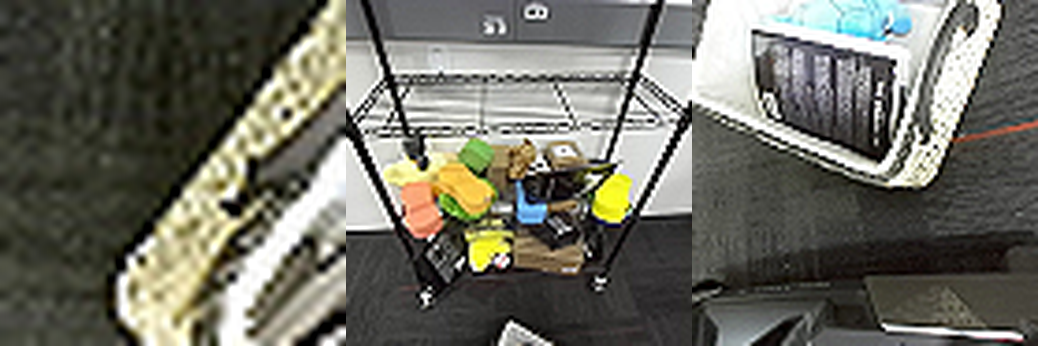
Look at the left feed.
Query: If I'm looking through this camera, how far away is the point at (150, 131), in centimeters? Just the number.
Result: 48.9
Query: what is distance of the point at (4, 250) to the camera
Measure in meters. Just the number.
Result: 0.469
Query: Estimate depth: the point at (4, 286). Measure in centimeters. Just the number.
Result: 46.7
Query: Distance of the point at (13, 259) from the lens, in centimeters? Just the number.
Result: 46.9
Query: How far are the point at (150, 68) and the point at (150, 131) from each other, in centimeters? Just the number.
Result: 3.7
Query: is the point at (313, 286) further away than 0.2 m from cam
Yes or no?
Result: yes
